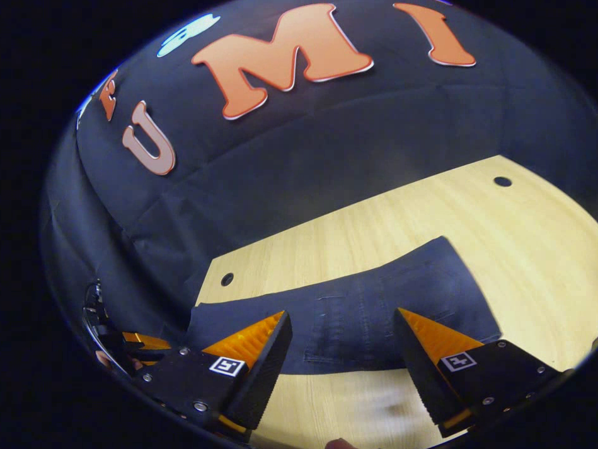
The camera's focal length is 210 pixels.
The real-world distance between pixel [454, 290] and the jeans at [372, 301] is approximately 13.1 cm.
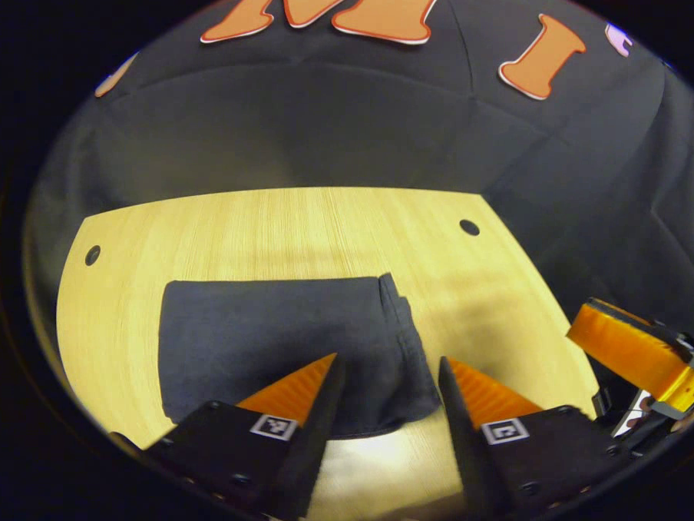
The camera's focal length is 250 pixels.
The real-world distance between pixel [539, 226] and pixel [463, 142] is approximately 50.9 cm.
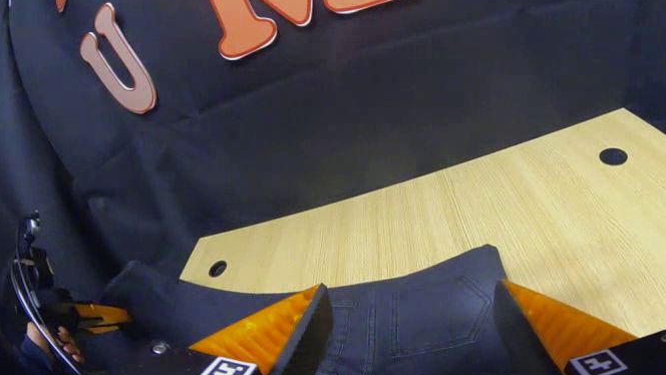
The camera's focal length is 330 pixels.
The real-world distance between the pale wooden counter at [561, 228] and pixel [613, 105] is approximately 39.2 cm.
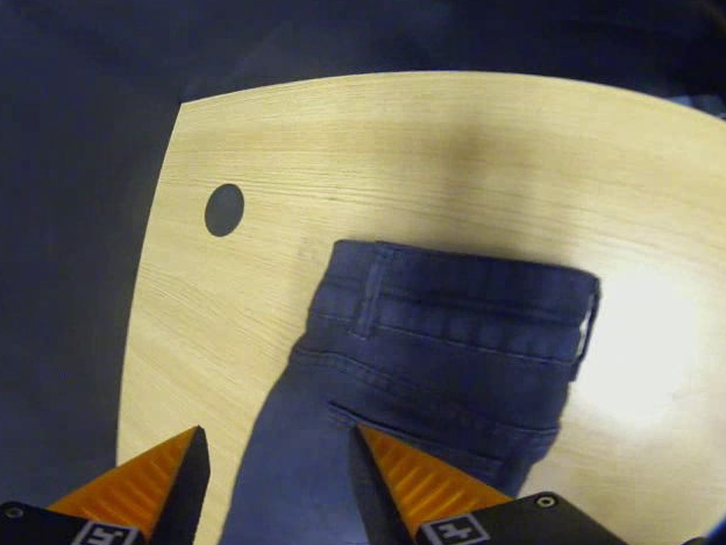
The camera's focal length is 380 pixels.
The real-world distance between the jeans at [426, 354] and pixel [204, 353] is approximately 23.4 cm.
